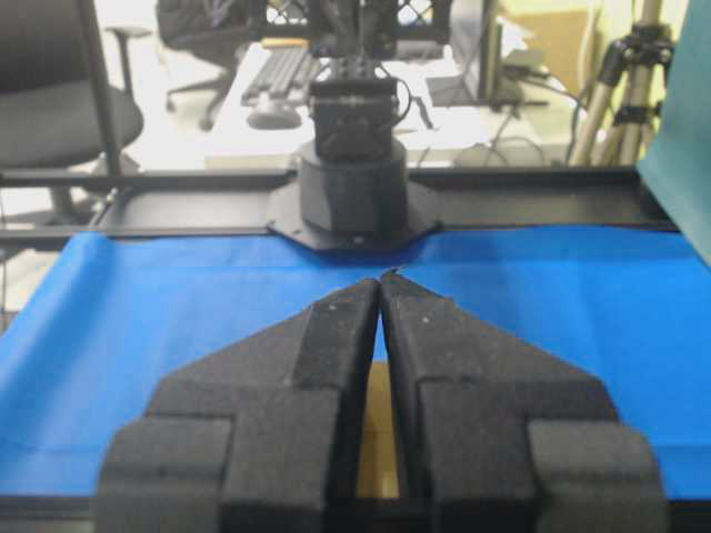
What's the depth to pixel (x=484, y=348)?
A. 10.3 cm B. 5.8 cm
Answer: A
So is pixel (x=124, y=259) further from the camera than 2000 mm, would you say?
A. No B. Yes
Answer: A
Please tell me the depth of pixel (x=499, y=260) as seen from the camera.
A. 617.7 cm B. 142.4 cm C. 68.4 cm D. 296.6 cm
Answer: C
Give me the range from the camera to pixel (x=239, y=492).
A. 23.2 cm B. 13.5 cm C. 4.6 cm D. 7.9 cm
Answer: D
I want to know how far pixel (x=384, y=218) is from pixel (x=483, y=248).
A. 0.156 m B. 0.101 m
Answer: B
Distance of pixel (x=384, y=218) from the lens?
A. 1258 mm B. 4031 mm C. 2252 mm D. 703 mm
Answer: D
